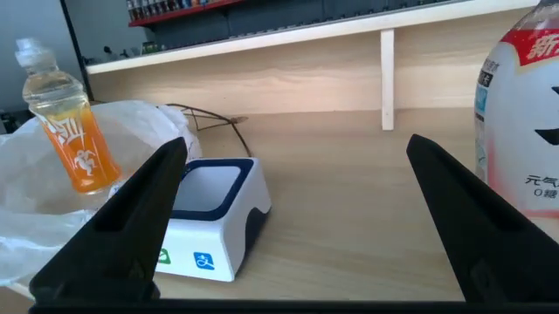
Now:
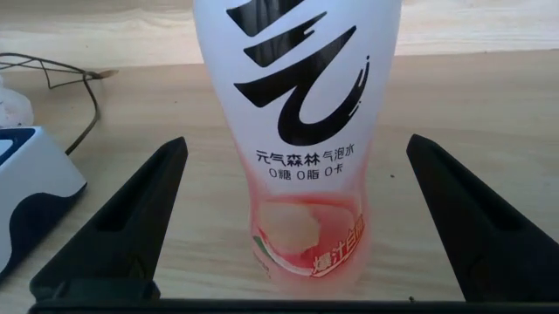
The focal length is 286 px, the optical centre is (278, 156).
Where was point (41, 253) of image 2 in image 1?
[257, 254]
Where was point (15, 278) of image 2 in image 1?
[247, 271]
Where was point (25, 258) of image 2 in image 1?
[247, 257]
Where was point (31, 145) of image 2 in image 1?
[254, 171]
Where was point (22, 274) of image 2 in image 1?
[251, 267]
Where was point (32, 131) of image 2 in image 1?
[250, 161]
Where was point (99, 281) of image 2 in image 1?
on the gripper
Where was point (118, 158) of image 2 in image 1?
[284, 186]
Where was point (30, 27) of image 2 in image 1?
[183, 84]
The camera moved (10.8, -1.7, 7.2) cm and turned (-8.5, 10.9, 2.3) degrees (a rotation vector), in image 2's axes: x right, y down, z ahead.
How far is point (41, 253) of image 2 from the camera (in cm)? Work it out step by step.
Match in image 1: (257, 254)
Lens distortion: small
Corrected for the turn = (257, 254) rotated by (8.5, -10.9, -2.3) degrees = (206, 213)
Shift in x = 206 - 41 = 165 px
Pixels from centre = 206 - 278 = -72 px
Depth = (focal length * move right - pixels from centre * move ahead) / shift = (286 * 10.8 - (-72) * 7.2) / 165 = (3088.8 - (-518.4)) / 165 = 3607.2 / 165 = 21.9 cm
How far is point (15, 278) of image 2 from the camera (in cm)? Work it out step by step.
Match in image 1: (247, 271)
Lens distortion: small
Corrected for the turn = (247, 271) rotated by (8.5, -10.9, -2.3) degrees = (197, 230)
Shift in x = 197 - 15 = 182 px
Pixels from centre = 197 - 278 = -81 px
Depth = (focal length * move right - pixels from centre * move ahead) / shift = (286 * 10.8 - (-81) * 7.2) / 182 = (3088.8 - (-583.2)) / 182 = 3672 / 182 = 20.2 cm
